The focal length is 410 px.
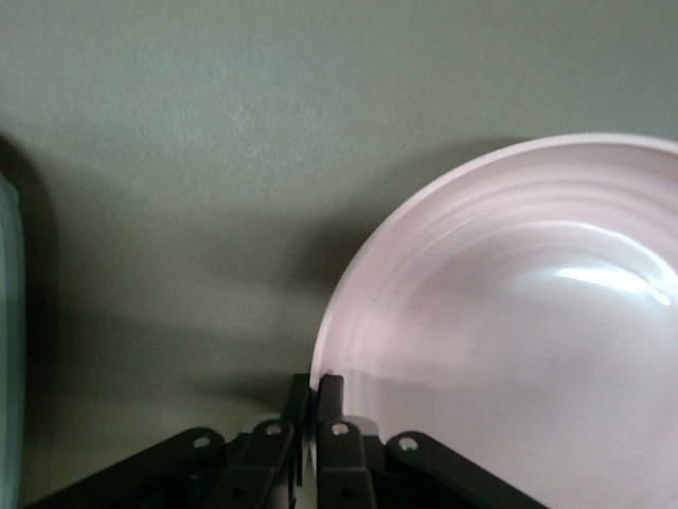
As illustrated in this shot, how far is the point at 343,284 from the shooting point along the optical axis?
0.153 m

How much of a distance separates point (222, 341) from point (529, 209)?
0.438ft

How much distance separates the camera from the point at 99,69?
0.154m

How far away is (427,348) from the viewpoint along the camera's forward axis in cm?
17.4

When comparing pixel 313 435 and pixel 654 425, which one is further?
pixel 654 425

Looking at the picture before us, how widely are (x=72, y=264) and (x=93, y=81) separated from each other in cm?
7.2

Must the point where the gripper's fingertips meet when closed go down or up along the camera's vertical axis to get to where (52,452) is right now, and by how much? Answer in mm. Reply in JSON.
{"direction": "down", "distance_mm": 22}

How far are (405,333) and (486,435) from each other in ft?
0.194

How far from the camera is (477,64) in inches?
6.04

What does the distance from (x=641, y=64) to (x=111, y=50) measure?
0.653ft

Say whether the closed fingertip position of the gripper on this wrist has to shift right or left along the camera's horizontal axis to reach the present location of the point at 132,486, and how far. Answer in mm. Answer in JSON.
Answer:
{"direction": "left", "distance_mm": 37}

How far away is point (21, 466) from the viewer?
0.179 metres

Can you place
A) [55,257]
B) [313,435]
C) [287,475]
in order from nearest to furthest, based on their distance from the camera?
[287,475]
[313,435]
[55,257]

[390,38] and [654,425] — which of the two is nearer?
[390,38]

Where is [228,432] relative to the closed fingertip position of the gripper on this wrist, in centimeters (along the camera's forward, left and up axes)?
(1.4, 3.9, -1.3)

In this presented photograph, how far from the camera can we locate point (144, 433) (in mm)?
177

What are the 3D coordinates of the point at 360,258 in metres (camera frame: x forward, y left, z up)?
(0.153, -0.007, 0.000)

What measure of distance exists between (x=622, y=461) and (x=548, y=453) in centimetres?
3.2

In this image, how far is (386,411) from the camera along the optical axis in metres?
0.175

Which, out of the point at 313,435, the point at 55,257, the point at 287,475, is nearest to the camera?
the point at 287,475

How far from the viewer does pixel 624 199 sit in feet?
0.499

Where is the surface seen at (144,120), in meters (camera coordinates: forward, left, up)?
(0.157, 0.076, 0.053)

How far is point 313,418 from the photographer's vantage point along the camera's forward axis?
145 millimetres

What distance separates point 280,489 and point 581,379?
13.6 centimetres

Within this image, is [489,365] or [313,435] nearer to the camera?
[313,435]

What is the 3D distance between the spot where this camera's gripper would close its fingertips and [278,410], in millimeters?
21

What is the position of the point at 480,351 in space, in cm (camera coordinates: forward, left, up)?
(17.4, -5.9, -3.9)
